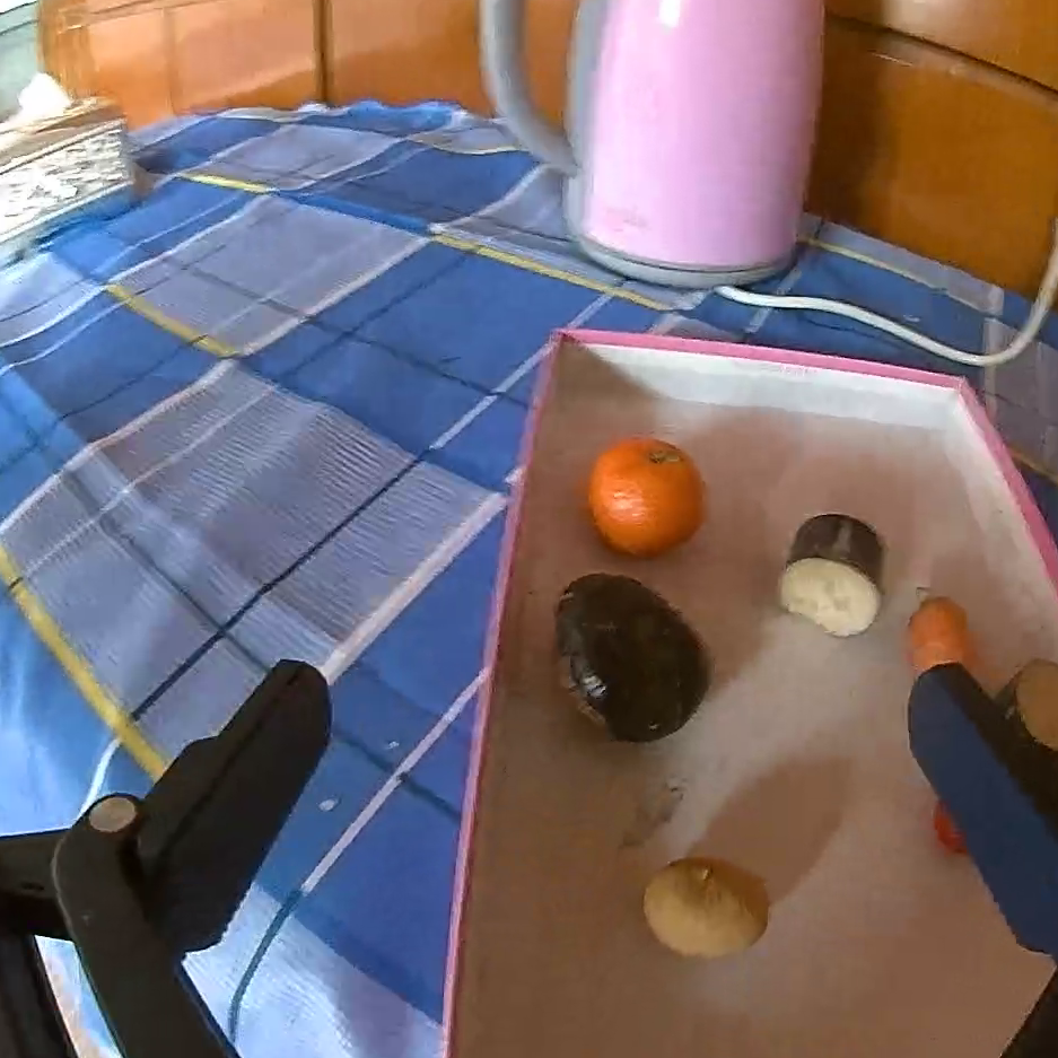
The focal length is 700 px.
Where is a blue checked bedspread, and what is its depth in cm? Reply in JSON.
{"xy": [181, 451], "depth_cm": 25.5}
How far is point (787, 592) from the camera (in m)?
0.217
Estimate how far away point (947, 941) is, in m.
0.139
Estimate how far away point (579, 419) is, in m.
0.283
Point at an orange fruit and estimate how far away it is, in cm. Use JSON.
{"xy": [645, 491], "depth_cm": 21.7}
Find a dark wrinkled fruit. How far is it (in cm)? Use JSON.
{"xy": [638, 670], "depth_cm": 17.0}
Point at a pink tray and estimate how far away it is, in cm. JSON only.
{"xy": [883, 990], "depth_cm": 13.0}
